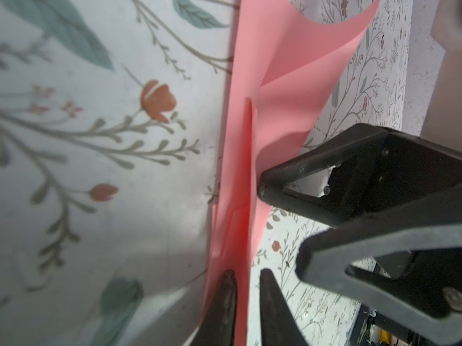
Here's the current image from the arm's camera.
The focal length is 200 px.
Along the hand's own axes, what displacement gets it to the paper at <293, 53>? Round it.
Right 2 cm, up 9 cm and forward 6 cm
